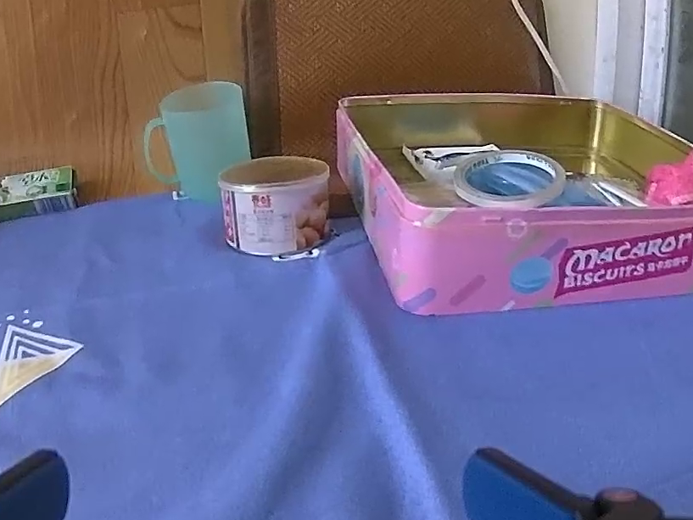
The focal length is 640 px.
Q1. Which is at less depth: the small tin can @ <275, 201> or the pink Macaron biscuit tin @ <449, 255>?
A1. Pretty sure it's the pink Macaron biscuit tin.

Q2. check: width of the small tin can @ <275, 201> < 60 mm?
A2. No

